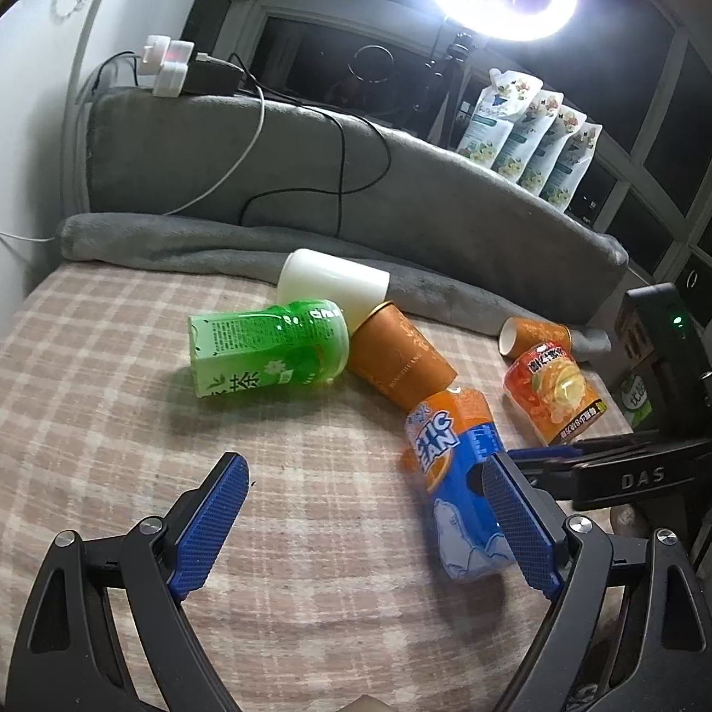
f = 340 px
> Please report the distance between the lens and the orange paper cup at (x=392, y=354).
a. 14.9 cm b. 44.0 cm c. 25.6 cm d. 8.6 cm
c.
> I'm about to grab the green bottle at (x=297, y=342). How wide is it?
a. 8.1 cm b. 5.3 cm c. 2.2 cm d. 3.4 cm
b.
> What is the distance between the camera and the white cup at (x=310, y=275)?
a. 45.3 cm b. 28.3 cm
b.
